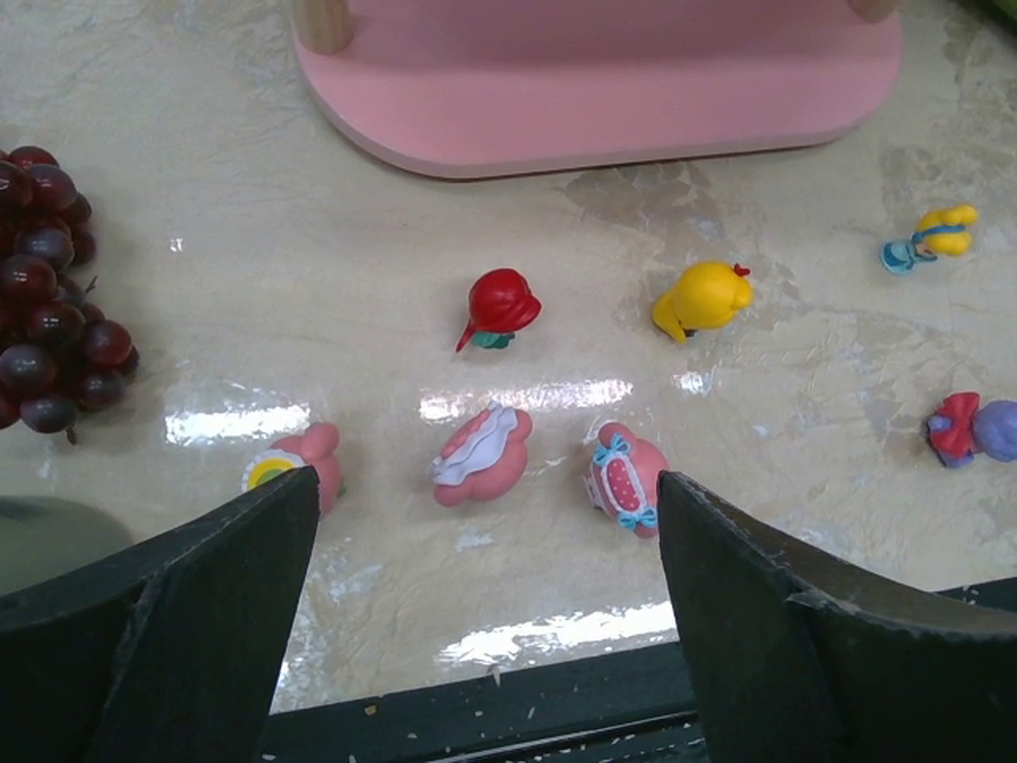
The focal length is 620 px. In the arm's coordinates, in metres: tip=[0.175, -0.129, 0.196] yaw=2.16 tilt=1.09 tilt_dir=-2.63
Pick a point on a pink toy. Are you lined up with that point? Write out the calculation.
Pink toy: pixel (482, 461)
Spot straight below the gripper: (444, 515)
Offset right in the image ≈ 0.013 m
Offset up in the image ≈ 0.021 m
Image right, in the arm's axes = (cos(yaw), sin(yaw)) = (cos(2.16), sin(2.16)) = (-0.556, 0.831)
Image up, in the arm's axes = (-sin(yaw), cos(yaw)) = (-0.831, -0.556)
Move = offset right * image right + offset up * image up = 0.013 * (-0.556, 0.831) + 0.021 * (-0.831, -0.556) = (-0.025, -0.001) m
Goal = tip + move = (0.175, -0.129) + (-0.025, -0.001) = (0.150, -0.130) m
Distance to move = sqrt((-0.025)^2 + (-0.001)^2) = 0.025 m
Lined up (within 0.02 m)? 0.025 >= 0.02, so no
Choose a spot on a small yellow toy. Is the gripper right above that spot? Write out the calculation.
Small yellow toy: pixel (711, 293)
Spot straight below the gripper: (444, 515)
Offset right in the image ≈ 0.132 m
Offset up in the image ≈ 0.114 m
Image right, in the arm's axes = (cos(yaw), sin(yaw)) = (cos(2.16), sin(2.16)) = (-0.556, 0.831)
Image up, in the arm's axes = (-sin(yaw), cos(yaw)) = (-0.831, -0.556)
Move = offset right * image right + offset up * image up = 0.132 * (-0.556, 0.831) + 0.114 * (-0.831, -0.556) = (-0.168, 0.046) m
Goal = tip + move = (0.175, -0.129) + (-0.168, 0.046) = (0.007, -0.083) m
Distance to move = sqrt((-0.168)^2 + 0.046^2) = 0.174 m
Lined up (within 0.02 m)? 0.174 >= 0.02, so no
